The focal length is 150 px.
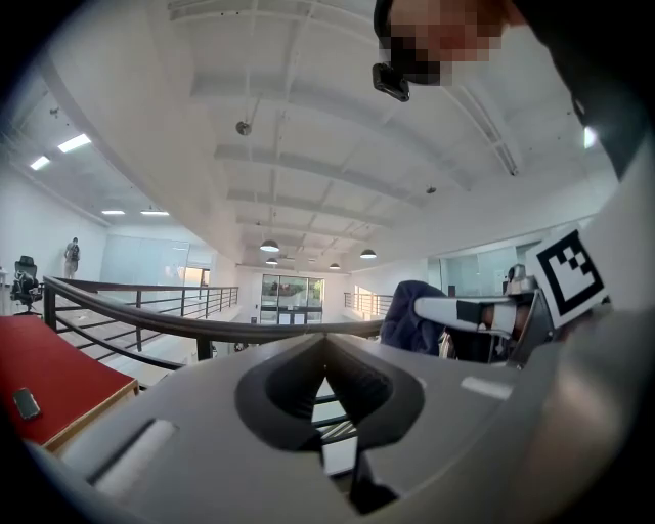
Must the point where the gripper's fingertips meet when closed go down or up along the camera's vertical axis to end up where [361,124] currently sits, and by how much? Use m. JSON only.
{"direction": "up", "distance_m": 2.074}

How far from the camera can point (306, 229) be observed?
222.40 inches

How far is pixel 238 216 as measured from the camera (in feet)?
16.060

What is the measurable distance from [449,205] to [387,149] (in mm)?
2292

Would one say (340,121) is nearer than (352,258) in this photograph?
Yes

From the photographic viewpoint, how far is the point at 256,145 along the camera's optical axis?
2362 millimetres

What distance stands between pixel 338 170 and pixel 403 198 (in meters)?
1.876

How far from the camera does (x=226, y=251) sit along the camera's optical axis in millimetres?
4769

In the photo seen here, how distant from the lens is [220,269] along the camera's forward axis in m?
4.644

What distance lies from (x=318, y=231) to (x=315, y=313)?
12.299ft

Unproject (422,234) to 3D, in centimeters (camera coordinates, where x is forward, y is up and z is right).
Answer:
(406.4, 81.1, 278.2)

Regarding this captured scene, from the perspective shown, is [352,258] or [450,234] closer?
[450,234]

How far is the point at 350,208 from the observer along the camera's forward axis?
15.263 ft

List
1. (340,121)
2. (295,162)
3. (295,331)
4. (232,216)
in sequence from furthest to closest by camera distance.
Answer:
(232,216) → (295,162) → (340,121) → (295,331)

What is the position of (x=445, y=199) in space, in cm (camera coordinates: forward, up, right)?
(332.6, 167.6, 313.2)

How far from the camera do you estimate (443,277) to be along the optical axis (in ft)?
16.046

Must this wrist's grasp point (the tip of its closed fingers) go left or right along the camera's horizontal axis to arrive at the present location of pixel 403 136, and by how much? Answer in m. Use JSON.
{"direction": "right", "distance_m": 1.252}

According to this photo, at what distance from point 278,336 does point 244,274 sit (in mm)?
6923

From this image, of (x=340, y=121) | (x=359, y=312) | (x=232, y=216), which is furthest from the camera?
(x=359, y=312)

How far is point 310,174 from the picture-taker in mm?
3228

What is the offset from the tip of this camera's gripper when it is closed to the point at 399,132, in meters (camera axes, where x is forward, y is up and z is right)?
(1.812, 2.146, 1.166)

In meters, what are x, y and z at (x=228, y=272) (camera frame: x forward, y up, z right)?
(5.536, -0.397, -3.846)

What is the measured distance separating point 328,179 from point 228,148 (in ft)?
7.320

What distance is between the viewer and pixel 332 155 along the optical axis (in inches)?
104.74

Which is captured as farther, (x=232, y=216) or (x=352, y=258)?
(x=352, y=258)

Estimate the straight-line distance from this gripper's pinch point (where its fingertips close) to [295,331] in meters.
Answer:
0.539

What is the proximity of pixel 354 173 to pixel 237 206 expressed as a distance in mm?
3560
